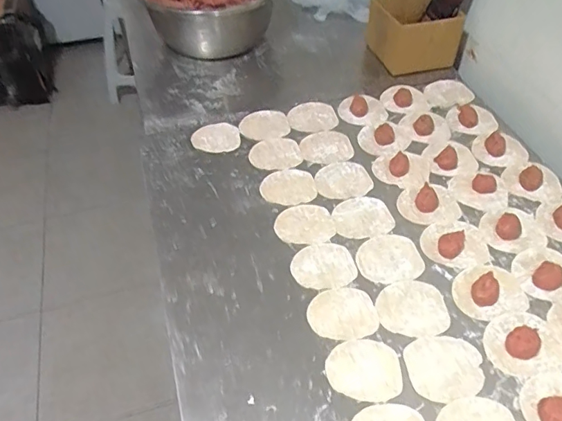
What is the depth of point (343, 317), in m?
0.583
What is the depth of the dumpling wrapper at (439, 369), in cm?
53.6
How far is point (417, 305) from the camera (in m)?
0.587
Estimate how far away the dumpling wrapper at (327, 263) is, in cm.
63.2
